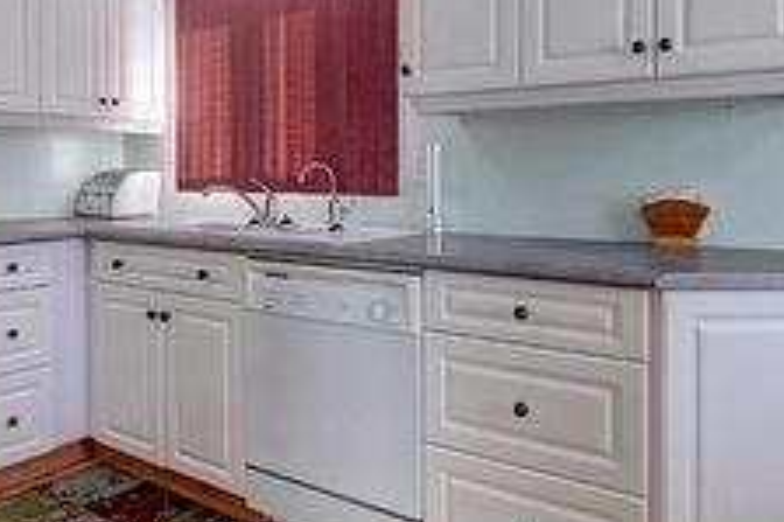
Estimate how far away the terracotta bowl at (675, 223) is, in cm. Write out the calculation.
Opposite edges: (640, 213), (711, 213)
Actual size ≈ 20.1 cm
Size in pixels = 711 - 640 = 71 px
Focal length ≈ 770 px
Distance = focal length * actual size / size in pixels = 770 * 20.1 / 71 = 218.0 cm
